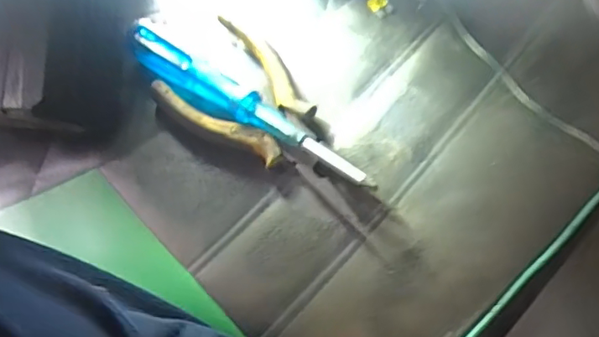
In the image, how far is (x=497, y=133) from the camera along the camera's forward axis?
35.7 centimetres

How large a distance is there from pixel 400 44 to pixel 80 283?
249mm

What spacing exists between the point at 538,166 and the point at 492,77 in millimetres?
64

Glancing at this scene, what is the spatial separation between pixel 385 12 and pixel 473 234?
0.164m

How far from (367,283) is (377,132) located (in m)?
0.095

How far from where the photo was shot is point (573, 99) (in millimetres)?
380

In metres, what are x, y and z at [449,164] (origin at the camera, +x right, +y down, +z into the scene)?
(0.092, -0.002, 0.356)

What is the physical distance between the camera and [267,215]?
35.4cm

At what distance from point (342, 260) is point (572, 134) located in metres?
0.163

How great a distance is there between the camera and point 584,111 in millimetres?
386

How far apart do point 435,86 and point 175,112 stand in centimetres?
16.8

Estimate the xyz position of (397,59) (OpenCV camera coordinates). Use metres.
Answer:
(0.065, -0.072, 0.383)

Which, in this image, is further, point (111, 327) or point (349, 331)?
point (349, 331)

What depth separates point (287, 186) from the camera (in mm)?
358

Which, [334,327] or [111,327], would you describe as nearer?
[111,327]

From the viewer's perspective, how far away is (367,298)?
0.340m

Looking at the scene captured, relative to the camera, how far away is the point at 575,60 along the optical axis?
368 millimetres

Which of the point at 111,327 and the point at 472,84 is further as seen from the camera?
the point at 472,84

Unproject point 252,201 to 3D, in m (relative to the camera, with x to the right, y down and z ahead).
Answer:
(-0.029, 0.020, 0.357)

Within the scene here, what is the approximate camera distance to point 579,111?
1.266ft

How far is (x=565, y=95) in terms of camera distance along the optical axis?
14.87 inches
